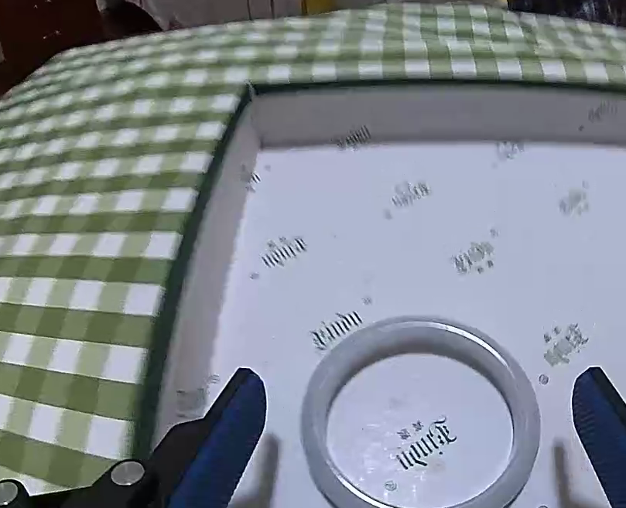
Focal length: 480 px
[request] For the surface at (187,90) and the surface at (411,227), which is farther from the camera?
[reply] the surface at (187,90)
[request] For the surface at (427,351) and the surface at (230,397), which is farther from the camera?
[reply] the surface at (427,351)
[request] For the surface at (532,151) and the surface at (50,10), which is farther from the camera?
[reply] the surface at (50,10)
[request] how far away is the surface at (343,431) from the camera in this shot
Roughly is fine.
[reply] 13cm
